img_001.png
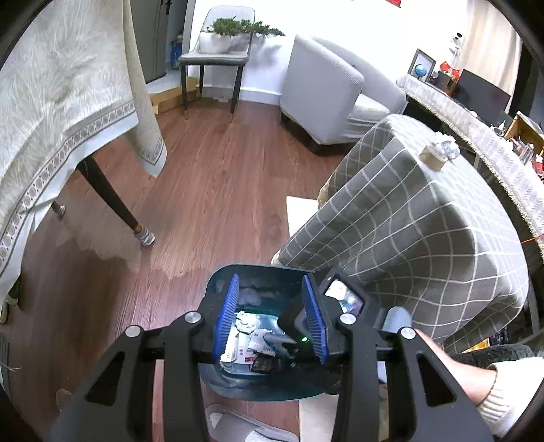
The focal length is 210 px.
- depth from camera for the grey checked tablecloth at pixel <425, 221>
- Roughly 205mm
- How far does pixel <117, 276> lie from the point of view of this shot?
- Roughly 525mm
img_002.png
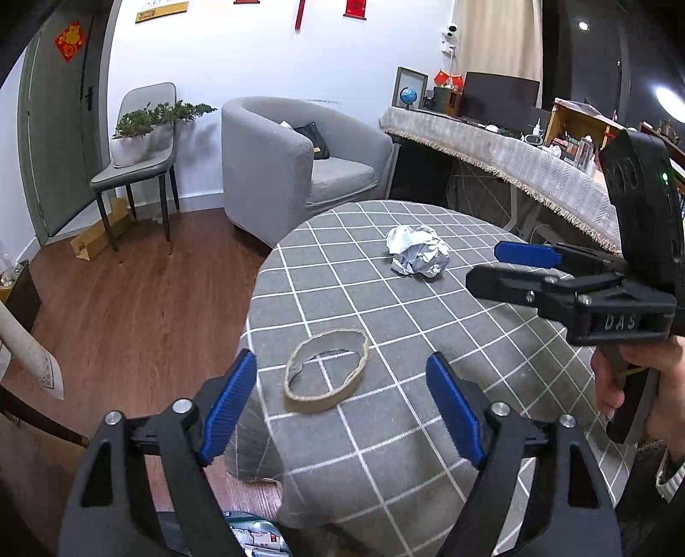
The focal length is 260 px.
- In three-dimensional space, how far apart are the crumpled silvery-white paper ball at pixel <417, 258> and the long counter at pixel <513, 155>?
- Roughly 936mm
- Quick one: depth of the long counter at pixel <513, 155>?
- Roughly 763mm
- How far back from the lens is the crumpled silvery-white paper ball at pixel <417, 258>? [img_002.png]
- Roughly 230mm
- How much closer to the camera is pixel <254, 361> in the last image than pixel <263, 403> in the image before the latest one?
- 294mm
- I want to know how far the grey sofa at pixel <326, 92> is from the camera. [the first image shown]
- Roughly 851mm
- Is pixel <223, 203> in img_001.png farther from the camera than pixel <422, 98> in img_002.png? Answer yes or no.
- No
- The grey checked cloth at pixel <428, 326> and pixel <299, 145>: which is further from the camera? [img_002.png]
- Pixel <299, 145>
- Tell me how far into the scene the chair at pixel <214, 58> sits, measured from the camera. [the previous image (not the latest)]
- Roughly 859mm
